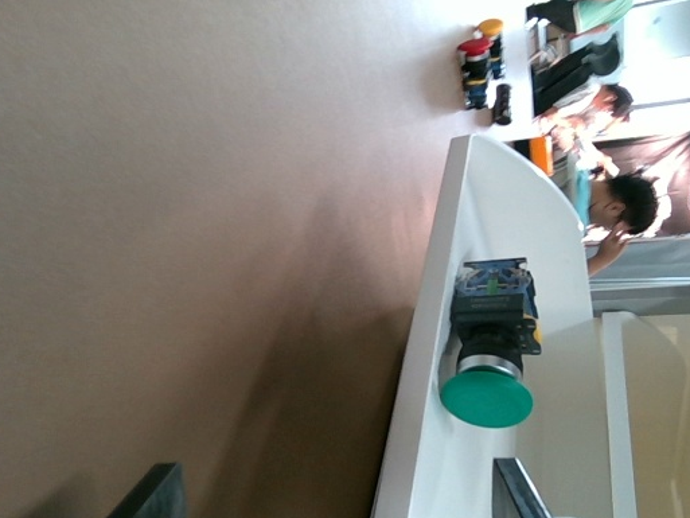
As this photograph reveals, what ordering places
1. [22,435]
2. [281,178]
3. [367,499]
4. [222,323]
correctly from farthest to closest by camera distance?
[367,499] > [281,178] > [222,323] > [22,435]

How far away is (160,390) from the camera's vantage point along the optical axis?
18.6 centimetres

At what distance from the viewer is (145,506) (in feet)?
0.413

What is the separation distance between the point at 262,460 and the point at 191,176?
12.9 cm

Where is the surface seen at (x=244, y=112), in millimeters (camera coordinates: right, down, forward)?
(-45, -66, 240)

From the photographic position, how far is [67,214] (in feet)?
0.522

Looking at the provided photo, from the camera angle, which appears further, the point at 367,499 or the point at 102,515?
the point at 367,499

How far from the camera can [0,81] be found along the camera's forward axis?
0.144m

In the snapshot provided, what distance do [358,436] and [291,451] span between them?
8.1cm

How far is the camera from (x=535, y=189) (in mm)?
349

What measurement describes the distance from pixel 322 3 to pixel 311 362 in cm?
21.1

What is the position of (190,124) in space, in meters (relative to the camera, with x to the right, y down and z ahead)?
(-0.060, -0.053, 0.209)

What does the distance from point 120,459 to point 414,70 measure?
40.7cm

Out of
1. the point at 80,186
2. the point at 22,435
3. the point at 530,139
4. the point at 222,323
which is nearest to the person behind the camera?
the point at 22,435

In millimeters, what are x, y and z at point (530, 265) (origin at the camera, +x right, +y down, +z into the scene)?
(133, 5, 365)

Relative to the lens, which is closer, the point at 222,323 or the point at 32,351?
the point at 32,351

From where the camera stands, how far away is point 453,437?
275 mm

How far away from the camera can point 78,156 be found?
16.4 cm

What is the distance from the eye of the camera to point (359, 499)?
32.3 centimetres

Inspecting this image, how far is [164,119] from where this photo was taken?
7.75 inches

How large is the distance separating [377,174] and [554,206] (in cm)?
12.8

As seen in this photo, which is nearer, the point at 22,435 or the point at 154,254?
the point at 22,435

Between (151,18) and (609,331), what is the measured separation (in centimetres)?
34.0
